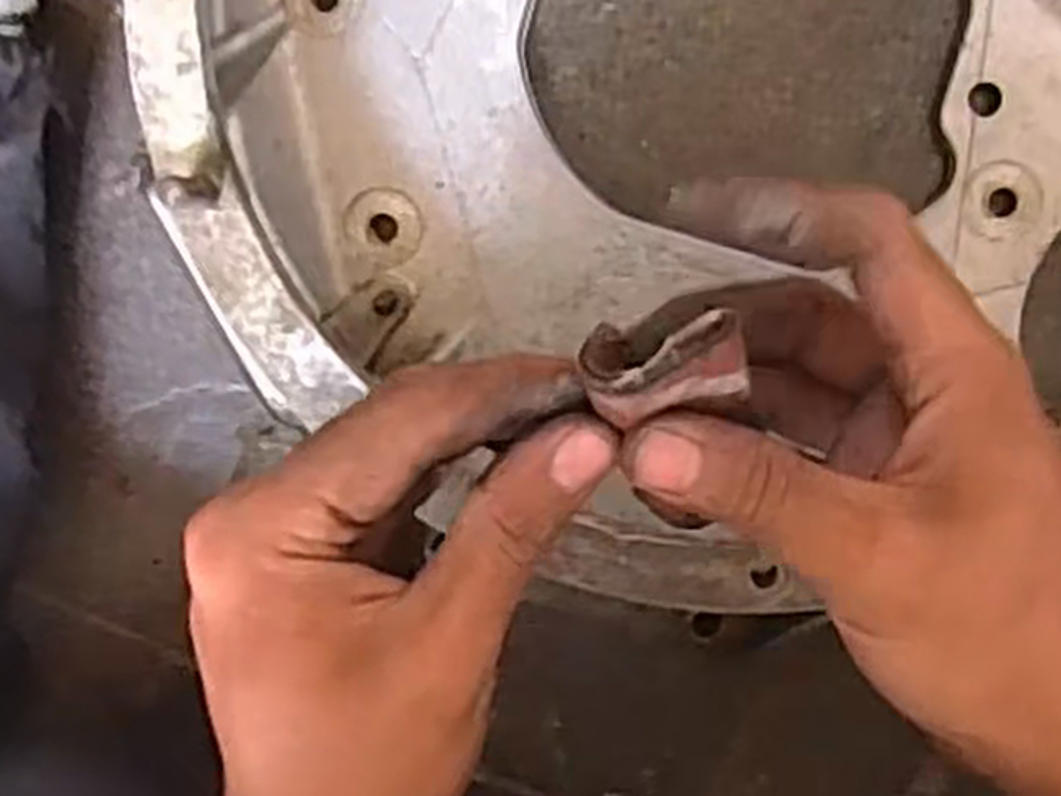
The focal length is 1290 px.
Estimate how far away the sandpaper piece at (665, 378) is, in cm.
27.3
